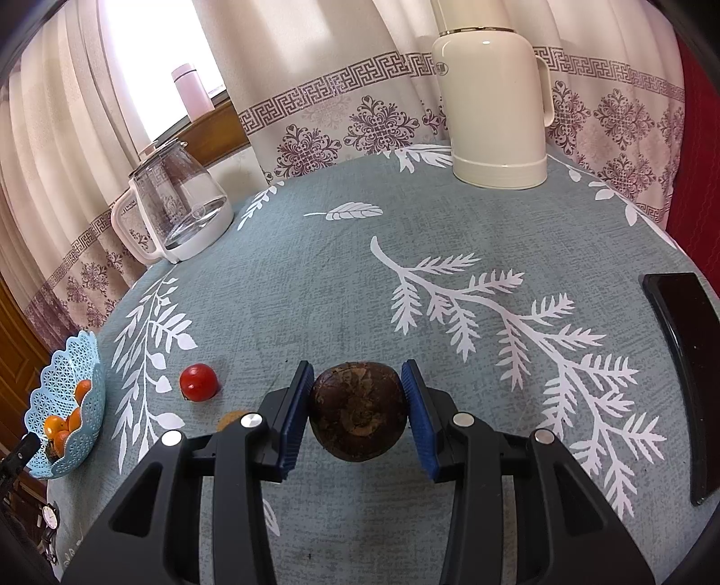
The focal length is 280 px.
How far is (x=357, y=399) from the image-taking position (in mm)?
100

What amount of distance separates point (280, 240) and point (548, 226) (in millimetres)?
280

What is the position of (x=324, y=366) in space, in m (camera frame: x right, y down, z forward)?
(-0.020, 0.043, 0.167)

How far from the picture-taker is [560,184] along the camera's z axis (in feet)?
0.77

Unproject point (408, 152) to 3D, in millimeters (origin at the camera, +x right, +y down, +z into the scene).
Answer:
(81, -231, 395)

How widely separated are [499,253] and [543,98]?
25.5 cm

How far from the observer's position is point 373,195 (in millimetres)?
318

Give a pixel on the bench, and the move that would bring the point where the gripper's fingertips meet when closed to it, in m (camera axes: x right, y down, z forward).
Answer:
[450,225], offset (0.081, -0.099, 0.099)

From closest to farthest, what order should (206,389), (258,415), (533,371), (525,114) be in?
(258,415) < (533,371) < (206,389) < (525,114)

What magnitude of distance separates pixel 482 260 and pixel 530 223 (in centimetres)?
7.3

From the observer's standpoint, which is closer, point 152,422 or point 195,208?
point 152,422

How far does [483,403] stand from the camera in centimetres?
11.9

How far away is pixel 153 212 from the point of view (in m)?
0.35

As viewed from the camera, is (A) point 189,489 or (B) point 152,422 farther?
(B) point 152,422

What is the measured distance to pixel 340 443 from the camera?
0.10m

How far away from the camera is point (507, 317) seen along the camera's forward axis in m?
0.15

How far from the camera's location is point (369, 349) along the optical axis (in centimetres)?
16.7

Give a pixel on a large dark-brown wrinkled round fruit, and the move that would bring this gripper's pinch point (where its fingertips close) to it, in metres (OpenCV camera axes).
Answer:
(358, 412), offset (-0.001, 0.007, -0.031)

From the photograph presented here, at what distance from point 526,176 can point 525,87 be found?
0.10 m
